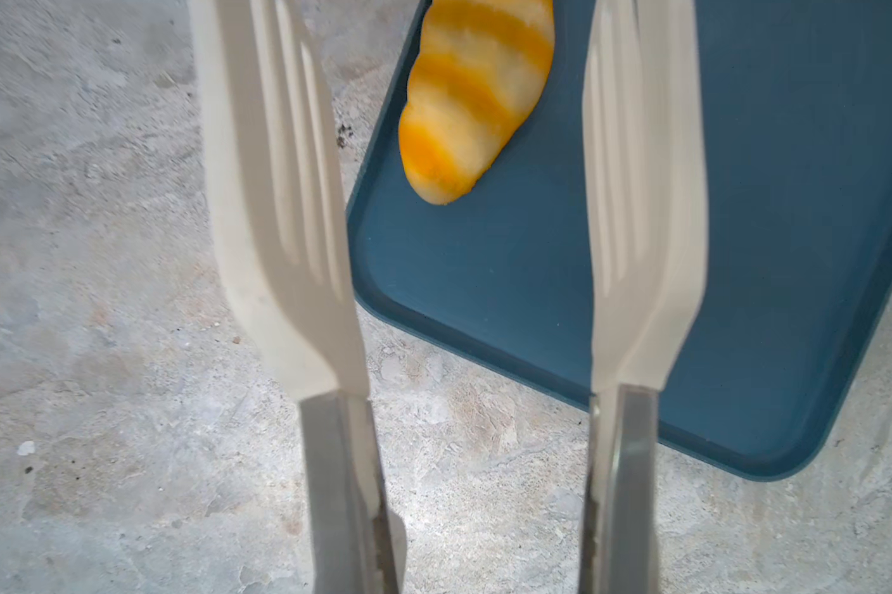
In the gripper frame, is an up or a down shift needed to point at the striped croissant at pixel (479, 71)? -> You'd move up.
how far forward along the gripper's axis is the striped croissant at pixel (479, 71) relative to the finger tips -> The striped croissant at pixel (479, 71): 15 centimeters.
